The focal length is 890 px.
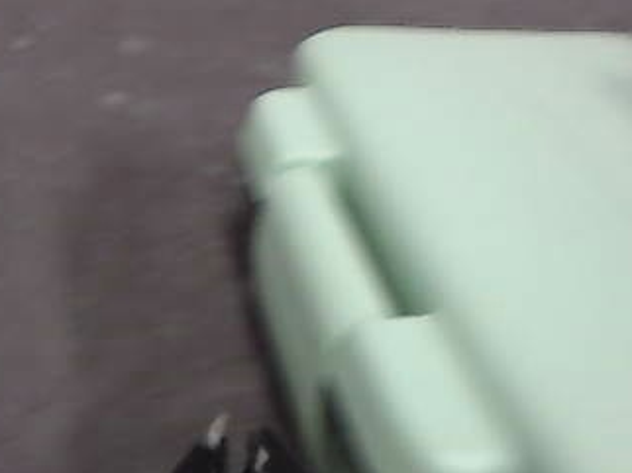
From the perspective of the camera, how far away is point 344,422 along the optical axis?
0.727ft

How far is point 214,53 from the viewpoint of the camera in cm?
53.0

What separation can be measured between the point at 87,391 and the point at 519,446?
0.156 metres

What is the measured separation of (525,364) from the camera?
0.204 meters

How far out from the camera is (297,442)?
0.288 meters

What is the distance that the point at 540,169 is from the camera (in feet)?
0.914

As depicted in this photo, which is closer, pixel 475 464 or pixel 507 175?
pixel 475 464

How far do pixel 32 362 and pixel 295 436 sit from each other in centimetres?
9.4

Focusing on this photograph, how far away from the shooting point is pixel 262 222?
293 mm

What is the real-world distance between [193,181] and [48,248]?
0.083 m

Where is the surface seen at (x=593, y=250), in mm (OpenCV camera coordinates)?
(73, 4, 245)

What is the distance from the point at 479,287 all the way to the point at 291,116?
0.352 feet

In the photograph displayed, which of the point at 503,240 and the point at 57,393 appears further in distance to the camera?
the point at 57,393

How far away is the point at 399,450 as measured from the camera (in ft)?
0.641

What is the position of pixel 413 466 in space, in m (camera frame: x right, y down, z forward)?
(0.020, 0.049, 0.191)

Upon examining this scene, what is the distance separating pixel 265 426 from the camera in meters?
0.292

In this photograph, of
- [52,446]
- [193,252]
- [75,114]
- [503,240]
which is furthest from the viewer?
[75,114]

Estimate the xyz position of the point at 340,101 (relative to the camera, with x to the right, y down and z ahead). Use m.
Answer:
(0.008, -0.046, 0.305)

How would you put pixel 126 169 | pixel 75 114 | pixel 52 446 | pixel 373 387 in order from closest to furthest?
1. pixel 373 387
2. pixel 52 446
3. pixel 126 169
4. pixel 75 114

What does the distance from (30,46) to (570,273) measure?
14.59 inches

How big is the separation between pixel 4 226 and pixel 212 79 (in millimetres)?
180

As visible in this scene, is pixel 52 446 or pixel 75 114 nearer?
pixel 52 446

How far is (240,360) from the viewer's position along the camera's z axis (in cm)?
31.7
